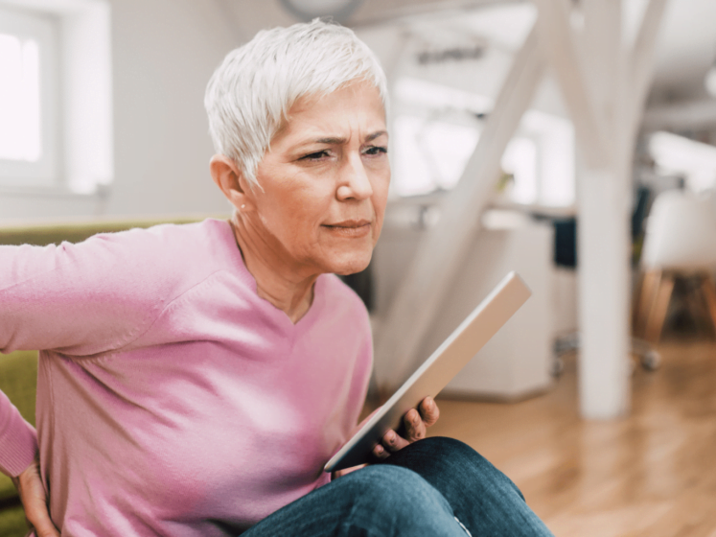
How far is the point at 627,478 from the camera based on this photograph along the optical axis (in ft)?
6.59

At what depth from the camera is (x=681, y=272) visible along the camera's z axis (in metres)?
4.60

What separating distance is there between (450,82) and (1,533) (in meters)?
5.36

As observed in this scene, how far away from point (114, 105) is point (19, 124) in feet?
1.42

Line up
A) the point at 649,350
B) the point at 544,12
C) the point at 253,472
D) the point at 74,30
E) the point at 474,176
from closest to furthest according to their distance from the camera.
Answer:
the point at 253,472 < the point at 544,12 < the point at 474,176 < the point at 74,30 < the point at 649,350

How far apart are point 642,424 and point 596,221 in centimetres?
79

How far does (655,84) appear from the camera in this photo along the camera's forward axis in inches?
306

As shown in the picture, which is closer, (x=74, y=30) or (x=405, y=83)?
(x=74, y=30)

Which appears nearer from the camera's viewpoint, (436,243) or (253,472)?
(253,472)

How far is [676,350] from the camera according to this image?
14.9 ft

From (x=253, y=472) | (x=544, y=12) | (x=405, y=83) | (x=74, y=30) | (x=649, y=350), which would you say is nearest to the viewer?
(x=253, y=472)

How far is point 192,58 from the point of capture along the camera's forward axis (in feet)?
12.4

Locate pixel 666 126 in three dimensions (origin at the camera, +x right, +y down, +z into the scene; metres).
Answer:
(3.71, -1.71, 8.26)

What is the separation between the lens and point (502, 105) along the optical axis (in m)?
2.81

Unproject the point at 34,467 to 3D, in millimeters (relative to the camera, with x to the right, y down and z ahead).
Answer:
(-375, 230, 789)

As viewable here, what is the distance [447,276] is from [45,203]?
71.8 inches

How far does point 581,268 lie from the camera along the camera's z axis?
8.87ft

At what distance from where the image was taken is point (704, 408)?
9.42 ft

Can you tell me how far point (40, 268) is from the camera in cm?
62

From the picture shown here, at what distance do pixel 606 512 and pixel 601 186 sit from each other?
1.32m

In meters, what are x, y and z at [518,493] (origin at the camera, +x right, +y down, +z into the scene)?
(0.19, 0.27, 0.82)

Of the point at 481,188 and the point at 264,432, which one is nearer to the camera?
the point at 264,432

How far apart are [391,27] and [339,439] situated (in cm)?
331
